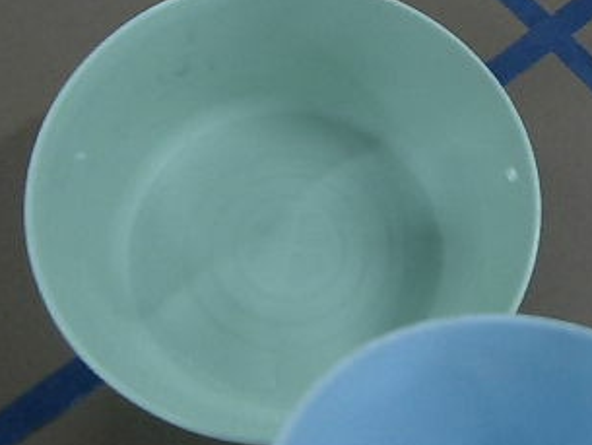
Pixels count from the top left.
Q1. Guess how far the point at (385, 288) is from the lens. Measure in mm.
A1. 244 millimetres

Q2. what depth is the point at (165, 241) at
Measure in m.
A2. 0.245 metres

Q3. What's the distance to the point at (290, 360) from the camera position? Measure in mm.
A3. 236 millimetres

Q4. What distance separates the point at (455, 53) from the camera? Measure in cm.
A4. 22.7 centimetres

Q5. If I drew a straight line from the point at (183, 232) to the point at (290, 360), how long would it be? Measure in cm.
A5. 4.5 centimetres

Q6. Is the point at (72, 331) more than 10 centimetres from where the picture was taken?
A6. yes

